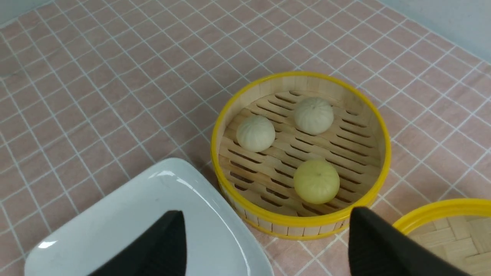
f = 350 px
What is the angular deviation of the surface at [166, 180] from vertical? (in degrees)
69 deg.
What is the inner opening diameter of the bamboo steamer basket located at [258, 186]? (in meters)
0.21 meters.
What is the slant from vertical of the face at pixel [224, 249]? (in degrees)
87 deg.
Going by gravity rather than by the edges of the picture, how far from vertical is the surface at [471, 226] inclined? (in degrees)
69 deg.
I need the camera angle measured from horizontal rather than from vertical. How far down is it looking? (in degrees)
56 deg.
